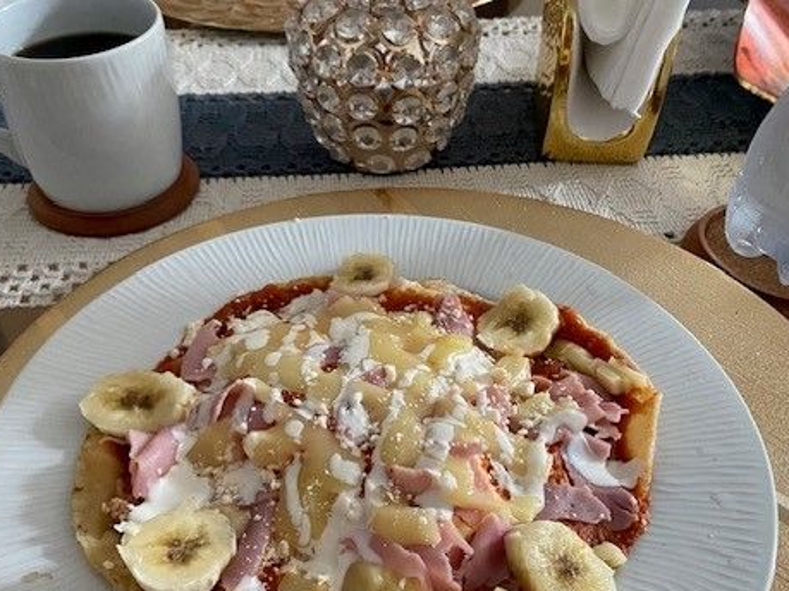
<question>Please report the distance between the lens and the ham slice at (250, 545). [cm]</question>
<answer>It's roughly 49.3 centimetres from the lens.</answer>
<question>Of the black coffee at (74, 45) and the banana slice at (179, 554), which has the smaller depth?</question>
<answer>That would be the banana slice.</answer>
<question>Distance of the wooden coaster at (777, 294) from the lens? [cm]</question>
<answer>Roughly 61.9 centimetres from the viewpoint.</answer>
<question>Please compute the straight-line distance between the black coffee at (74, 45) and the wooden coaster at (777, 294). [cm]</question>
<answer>About 33.0 centimetres, straight-line.</answer>
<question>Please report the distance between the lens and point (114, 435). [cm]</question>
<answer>It's about 52.2 centimetres away.</answer>
